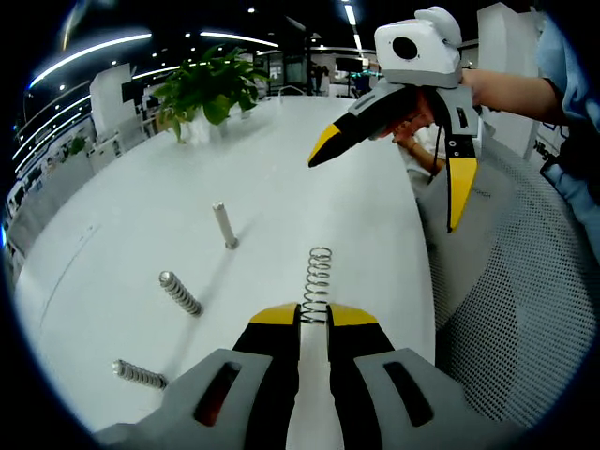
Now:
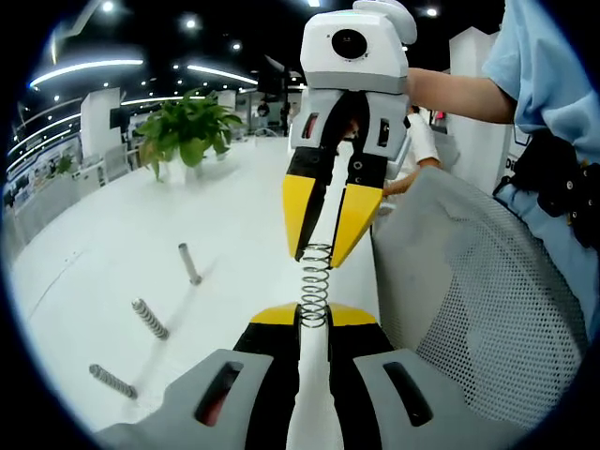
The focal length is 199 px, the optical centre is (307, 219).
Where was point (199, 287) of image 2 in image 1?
[235, 251]
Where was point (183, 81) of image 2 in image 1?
[196, 48]
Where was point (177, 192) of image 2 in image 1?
[202, 152]
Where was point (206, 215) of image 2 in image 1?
[237, 172]
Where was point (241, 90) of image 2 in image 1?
[259, 53]
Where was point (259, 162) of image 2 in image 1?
[287, 119]
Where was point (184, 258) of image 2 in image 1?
[219, 220]
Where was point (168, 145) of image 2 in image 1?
[189, 104]
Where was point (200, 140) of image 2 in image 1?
[224, 96]
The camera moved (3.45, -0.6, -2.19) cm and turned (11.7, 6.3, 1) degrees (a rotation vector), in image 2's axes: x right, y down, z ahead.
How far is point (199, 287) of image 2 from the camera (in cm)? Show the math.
In image 1: (235, 251)
Lens distortion: too large to triangulate
Depth by eye ≈ 21.8 cm
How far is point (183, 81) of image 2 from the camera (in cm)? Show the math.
In image 1: (196, 48)
Lens distortion: too large to triangulate
Depth by eye ≈ 370.8 cm
